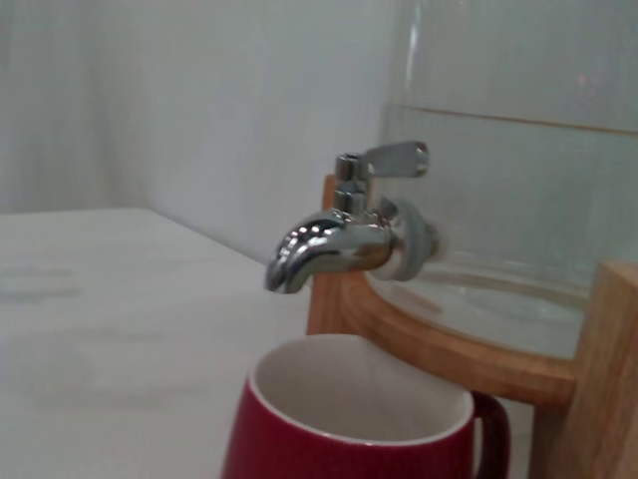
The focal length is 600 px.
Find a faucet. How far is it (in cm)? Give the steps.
Location: (386, 239)
Opposite edges: (340, 154), (354, 269)
Apparent size = √((354 − 340)² + (269 − 154)²) = 116 px
True size ≈ 4.4 cm
Distance = focal length × true size ÷ apparent size = 600 × 4.4 ÷ 116 = 22.8 cm
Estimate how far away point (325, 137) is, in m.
0.53
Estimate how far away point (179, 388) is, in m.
0.37
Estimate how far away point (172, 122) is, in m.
0.72
